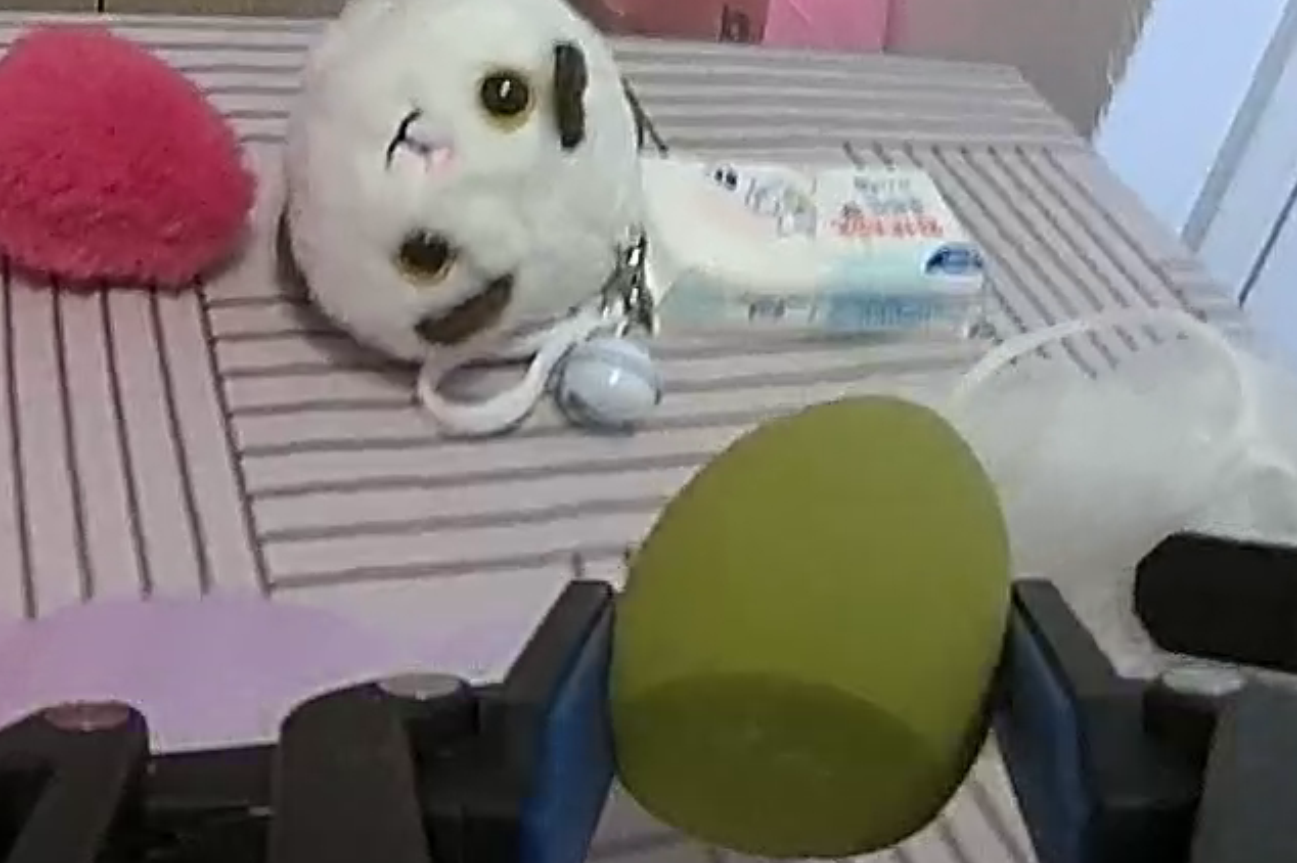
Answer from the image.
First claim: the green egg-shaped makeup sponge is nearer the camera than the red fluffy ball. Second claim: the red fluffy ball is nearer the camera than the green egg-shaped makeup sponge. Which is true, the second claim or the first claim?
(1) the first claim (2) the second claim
(1)
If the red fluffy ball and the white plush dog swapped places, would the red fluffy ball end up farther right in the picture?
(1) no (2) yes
(2)
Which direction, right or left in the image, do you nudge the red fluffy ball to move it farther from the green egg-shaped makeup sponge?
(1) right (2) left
(2)
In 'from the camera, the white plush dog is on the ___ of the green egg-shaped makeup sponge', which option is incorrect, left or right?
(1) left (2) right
(2)
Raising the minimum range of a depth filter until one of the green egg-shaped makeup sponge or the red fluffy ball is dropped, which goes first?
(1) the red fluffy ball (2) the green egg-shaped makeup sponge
(2)
